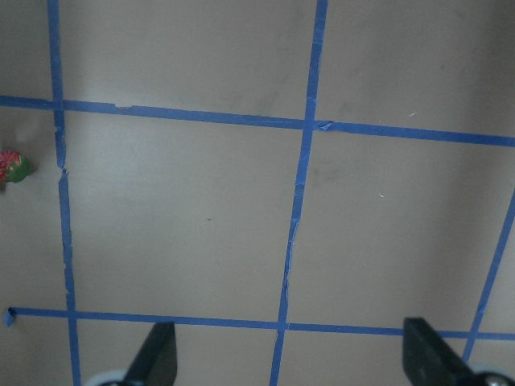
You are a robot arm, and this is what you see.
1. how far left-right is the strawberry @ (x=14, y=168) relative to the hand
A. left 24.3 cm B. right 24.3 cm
A
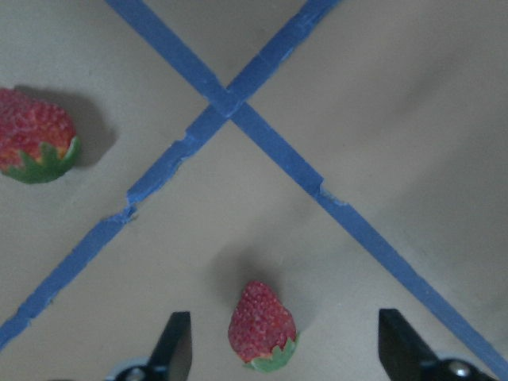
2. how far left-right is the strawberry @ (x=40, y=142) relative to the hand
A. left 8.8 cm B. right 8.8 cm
A
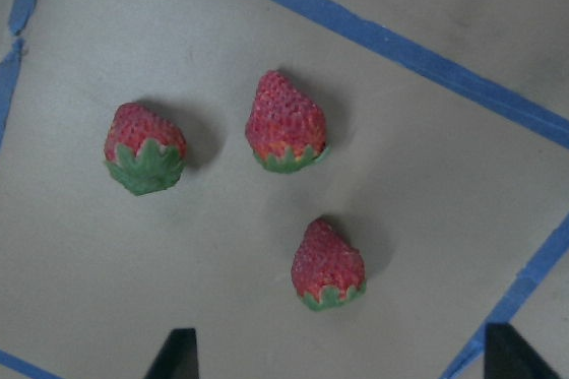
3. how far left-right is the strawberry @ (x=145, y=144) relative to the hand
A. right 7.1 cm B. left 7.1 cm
B
